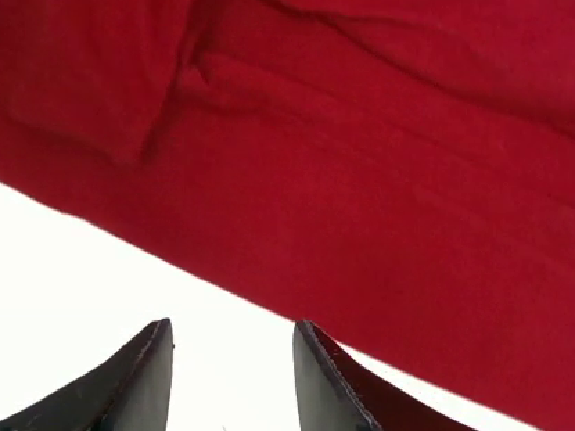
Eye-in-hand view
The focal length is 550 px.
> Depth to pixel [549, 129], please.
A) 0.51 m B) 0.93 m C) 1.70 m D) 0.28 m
D
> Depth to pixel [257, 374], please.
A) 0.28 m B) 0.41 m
A
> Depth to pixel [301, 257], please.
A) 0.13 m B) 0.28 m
B
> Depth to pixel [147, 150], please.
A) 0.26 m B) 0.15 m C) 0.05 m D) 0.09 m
A
